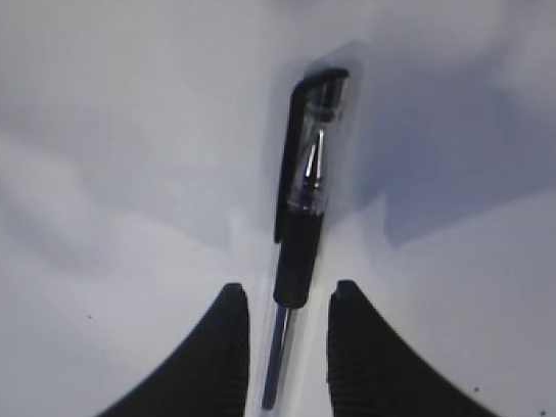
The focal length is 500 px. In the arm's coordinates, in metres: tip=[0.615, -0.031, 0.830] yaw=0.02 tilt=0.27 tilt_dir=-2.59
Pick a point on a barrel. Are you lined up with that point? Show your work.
Barrel: pixel (285, 290)
Going straight down, the gripper lands at: (298, 248)
Offset right in the image ≈ -0.003 m
Offset up in the image ≈ -0.014 m
Image right, in the arm's axes = (cos(yaw), sin(yaw)) = (cos(0.02), sin(0.02)) = (1.000, 0.020)
Image up, in the arm's axes = (-sin(yaw), cos(yaw)) = (-0.020, 1.000)
Move = offset right × image right + offset up × image up = -0.003 × (1.000, 0.020) + (-0.014) × (-0.020, 1.000) = (-0.003, -0.014) m
Target = tip + move = (0.615, -0.031) + (-0.003, -0.014) = (0.612, -0.045) m
Length of the move = √((-0.003)² + (-0.014)²) = 0.014 m
Lined up (within 0.02 m)? 0.014 < 0.02, so yes
